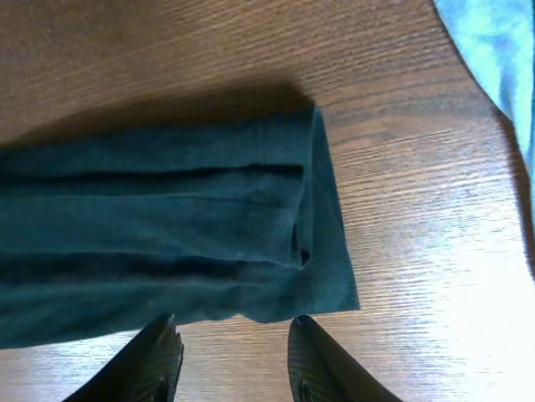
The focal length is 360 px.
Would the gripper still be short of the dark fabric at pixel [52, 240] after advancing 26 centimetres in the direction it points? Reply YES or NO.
NO.

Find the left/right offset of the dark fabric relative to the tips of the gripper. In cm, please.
left 10.6

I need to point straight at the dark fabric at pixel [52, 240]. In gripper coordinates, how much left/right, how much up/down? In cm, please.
left 10.6; down 3.9

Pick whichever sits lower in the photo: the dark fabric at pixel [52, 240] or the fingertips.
The fingertips.

